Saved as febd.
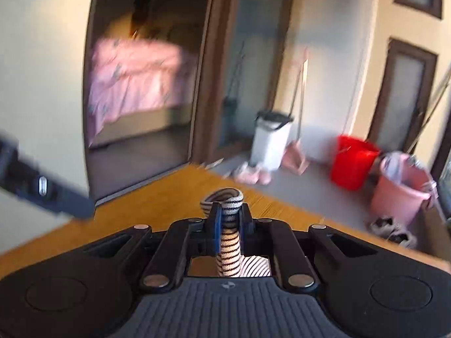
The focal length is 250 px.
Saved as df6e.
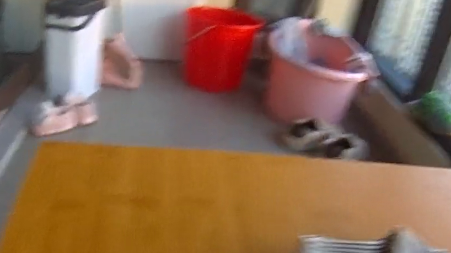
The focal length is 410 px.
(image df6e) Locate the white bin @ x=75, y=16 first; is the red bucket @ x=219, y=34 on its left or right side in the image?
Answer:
right
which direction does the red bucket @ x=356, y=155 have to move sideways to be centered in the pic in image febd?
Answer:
left
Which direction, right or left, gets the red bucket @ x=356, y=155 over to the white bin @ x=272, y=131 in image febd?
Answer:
left
